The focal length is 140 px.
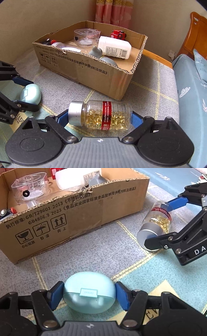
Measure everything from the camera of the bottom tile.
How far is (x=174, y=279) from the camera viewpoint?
179mm

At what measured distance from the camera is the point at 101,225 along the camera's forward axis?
0.743 ft

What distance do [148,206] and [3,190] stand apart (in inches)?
13.04

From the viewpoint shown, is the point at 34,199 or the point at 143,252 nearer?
the point at 143,252

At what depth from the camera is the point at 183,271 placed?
188mm

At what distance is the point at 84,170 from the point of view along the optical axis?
0.24 metres

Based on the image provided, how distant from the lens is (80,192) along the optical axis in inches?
5.95

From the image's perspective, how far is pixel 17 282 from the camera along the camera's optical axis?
154 millimetres

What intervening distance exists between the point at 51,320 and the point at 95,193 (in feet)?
0.50

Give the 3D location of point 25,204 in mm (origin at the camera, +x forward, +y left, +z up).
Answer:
(223, 151, 96)

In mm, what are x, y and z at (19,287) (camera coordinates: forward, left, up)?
(150, 110, -48)

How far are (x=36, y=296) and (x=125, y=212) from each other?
195mm

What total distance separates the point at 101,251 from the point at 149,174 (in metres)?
0.74

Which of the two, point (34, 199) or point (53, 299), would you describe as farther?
point (34, 199)

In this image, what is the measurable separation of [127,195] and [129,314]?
0.18 m

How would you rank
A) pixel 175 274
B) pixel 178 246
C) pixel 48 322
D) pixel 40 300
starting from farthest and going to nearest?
pixel 175 274
pixel 178 246
pixel 40 300
pixel 48 322

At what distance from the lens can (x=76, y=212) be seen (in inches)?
6.68

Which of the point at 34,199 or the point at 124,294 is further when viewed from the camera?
the point at 34,199

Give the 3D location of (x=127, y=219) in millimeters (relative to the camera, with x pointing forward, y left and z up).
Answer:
(243, -45, 60)

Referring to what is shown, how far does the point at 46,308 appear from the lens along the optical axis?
0.07 metres

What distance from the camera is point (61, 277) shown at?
168mm

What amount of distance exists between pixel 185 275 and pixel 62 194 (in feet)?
0.88

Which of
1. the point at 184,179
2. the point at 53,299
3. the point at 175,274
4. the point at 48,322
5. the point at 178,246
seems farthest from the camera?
the point at 184,179
